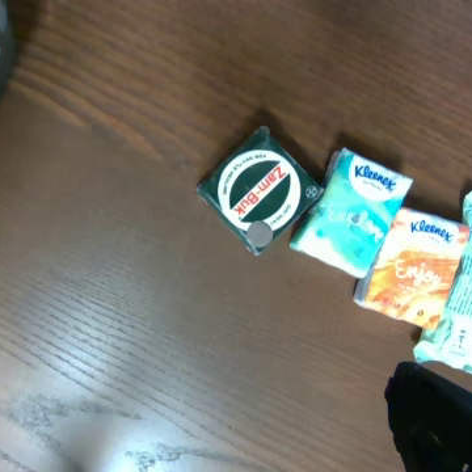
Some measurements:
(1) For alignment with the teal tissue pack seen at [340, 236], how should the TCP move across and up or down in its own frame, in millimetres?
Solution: right: 107 millimetres, then down: 51 millimetres
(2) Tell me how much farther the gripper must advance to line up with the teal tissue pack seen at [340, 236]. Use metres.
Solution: 0.182 metres
